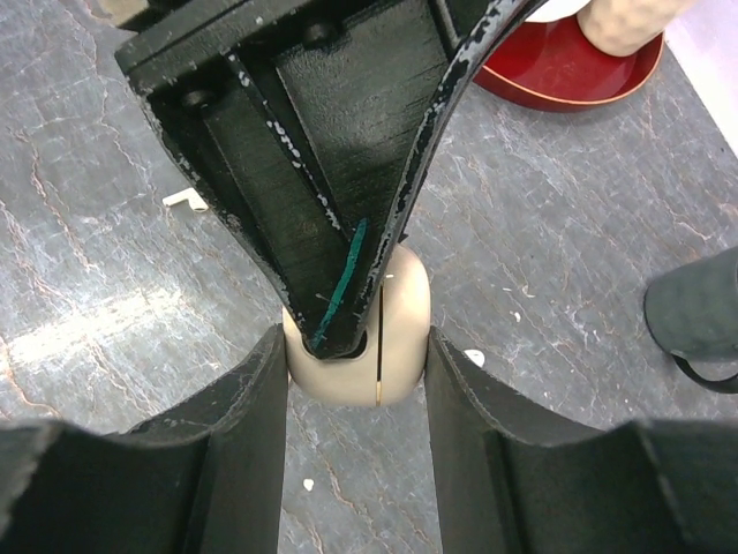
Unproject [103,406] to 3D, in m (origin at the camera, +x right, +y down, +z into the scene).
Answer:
(-0.160, 0.078, 0.271)

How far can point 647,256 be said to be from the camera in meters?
0.418

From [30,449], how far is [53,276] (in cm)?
30.3

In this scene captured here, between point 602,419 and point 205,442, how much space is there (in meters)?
0.375

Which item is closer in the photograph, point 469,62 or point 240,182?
point 469,62

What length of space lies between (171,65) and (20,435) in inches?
2.88

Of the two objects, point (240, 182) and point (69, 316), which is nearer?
point (240, 182)

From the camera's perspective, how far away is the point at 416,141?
0.296 feet

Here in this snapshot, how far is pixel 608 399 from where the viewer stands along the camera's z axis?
36.6cm

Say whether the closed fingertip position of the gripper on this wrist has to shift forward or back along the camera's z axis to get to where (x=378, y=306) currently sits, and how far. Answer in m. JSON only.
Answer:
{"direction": "back", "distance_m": 0.021}

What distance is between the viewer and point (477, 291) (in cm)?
36.0

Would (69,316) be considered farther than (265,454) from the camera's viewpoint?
Yes

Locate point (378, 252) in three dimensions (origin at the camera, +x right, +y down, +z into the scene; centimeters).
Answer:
(0.3, -0.6, 10.6)

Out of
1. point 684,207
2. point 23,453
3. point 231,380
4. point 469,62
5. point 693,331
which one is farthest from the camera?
point 684,207

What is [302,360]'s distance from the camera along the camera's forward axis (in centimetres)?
13.5

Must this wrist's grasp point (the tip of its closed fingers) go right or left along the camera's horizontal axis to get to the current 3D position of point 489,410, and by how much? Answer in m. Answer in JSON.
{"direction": "right", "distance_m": 0.024}

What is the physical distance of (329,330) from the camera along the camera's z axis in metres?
0.120

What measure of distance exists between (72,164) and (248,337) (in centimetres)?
16.9

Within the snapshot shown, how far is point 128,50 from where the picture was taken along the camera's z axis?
3.35 inches

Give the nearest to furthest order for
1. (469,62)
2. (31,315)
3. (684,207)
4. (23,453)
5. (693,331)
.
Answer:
(23,453), (469,62), (31,315), (693,331), (684,207)

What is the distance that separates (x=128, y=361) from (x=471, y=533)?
0.851ft

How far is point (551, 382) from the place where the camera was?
356 millimetres

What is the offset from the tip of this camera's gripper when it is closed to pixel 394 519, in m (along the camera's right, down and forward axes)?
(0.021, 0.140, 0.149)

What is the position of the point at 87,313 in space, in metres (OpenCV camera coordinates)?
(-0.177, 0.022, 0.282)

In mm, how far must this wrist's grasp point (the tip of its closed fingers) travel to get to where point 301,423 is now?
173

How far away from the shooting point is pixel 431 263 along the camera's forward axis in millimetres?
356

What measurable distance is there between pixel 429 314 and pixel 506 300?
0.250 metres
